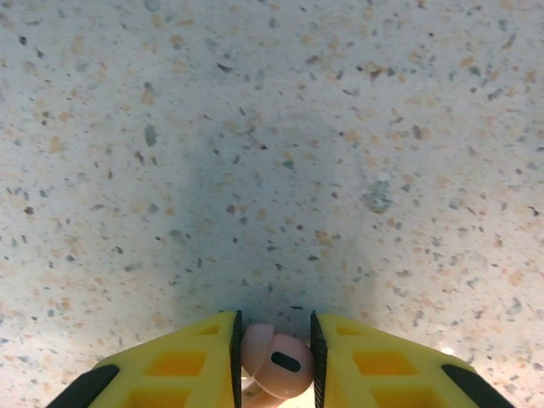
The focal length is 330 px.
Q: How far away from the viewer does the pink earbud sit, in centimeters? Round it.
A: Close to 8 centimeters.
